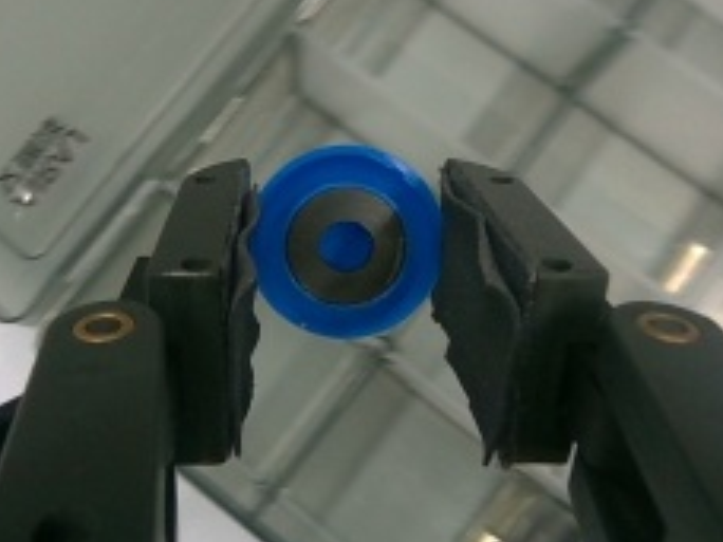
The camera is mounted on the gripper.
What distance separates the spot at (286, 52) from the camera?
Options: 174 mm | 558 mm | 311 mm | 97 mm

174 mm

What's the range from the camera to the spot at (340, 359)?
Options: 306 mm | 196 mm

196 mm

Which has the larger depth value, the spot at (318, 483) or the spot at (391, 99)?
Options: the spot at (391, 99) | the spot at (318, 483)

the spot at (318, 483)

